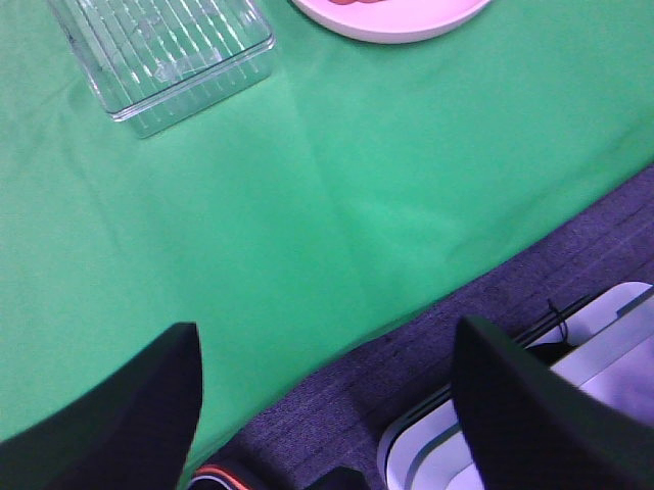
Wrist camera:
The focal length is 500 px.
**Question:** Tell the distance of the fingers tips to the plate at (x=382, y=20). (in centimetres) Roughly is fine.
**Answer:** Approximately 34cm.

